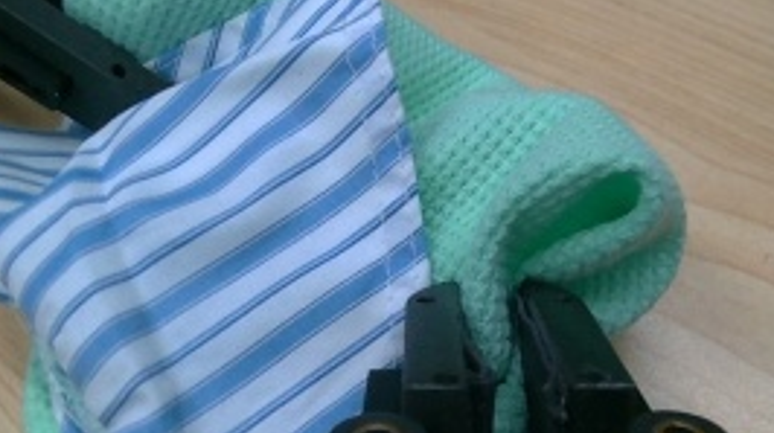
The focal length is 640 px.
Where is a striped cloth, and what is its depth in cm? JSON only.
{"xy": [199, 236], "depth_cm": 10.3}
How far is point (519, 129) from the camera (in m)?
0.10
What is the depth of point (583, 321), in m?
0.09
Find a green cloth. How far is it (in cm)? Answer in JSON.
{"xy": [551, 196], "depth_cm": 9.1}
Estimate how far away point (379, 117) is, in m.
0.10
